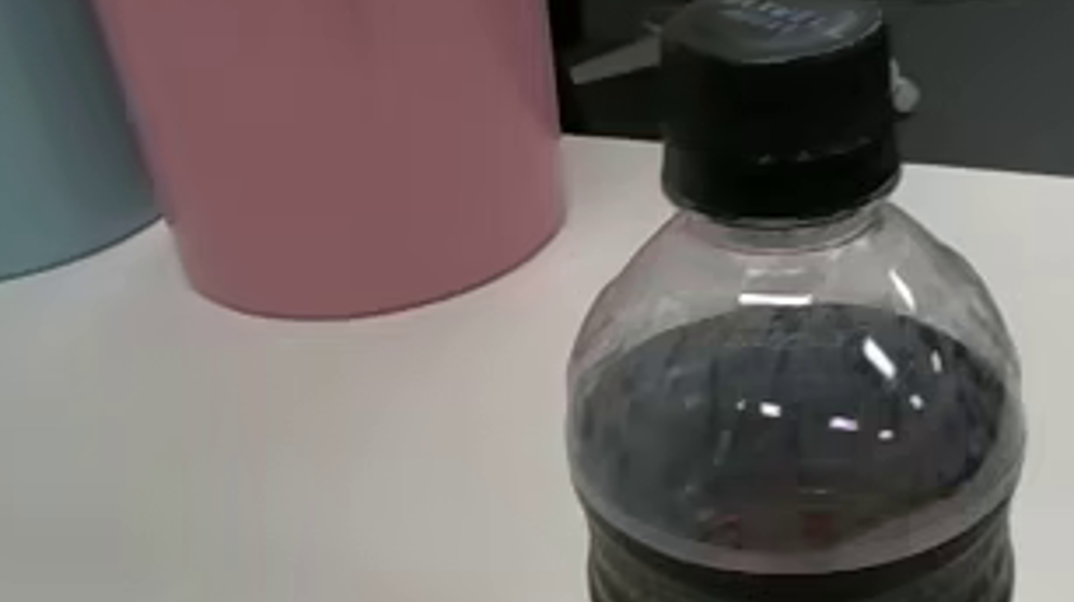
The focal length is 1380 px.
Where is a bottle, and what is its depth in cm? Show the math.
Location: (799, 575)
Edge pixels: (585, 519), (1009, 519)
Apparent size = 1009 − 585 = 424 px
Physical size ≈ 6.1 cm
Depth = focal length × physical size / apparent size = 1380 × 6.1 / 424 = 19.9 cm
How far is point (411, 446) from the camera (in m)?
0.414
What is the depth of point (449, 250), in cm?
47.9
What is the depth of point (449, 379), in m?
0.443
